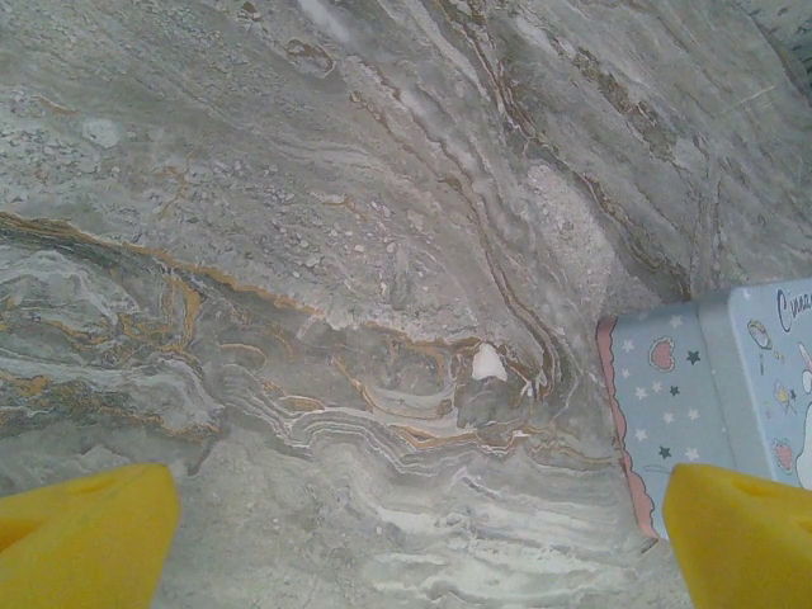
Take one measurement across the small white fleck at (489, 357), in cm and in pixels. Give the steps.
Actual size ≈ 1.5 cm
Edge pixels: (489, 344), (489, 376)
Size in pixels = 376 − 344 = 32 px
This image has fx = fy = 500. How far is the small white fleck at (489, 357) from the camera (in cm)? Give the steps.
Distance = focal length × actual size ÷ size in pixels = 500 × 1.5 ÷ 32 = 23.4 cm
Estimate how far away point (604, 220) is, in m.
0.315
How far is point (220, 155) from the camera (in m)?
0.186
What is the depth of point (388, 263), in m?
0.218
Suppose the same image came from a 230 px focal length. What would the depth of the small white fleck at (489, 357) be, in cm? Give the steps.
Distance = focal length × actual size ÷ size in pixels = 230 × 1.5 ÷ 32 = 10.8 cm
